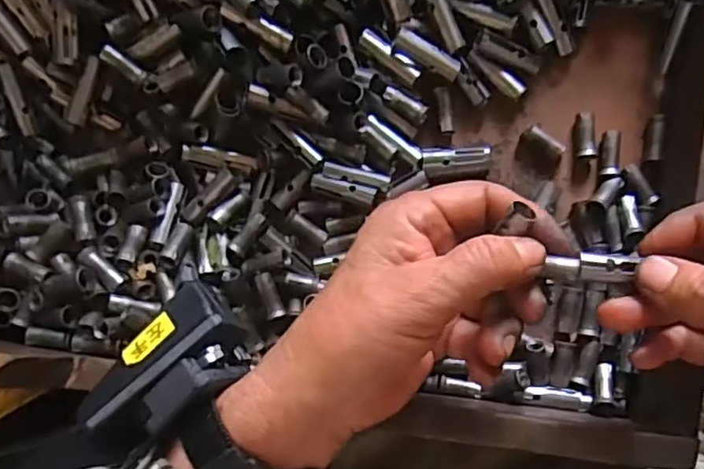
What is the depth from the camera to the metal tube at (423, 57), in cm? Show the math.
Opposite edges: (396, 35), (459, 75)
Physical size across the line of sight ≈ 3.9 cm
Size in the image = √((459 − 396)² + (75 − 35)²) = 75 px
Focal length ≈ 630 px
Depth = focal length × physical size ÷ size in the image = 630 × 3.9 ÷ 75 = 32.8 cm
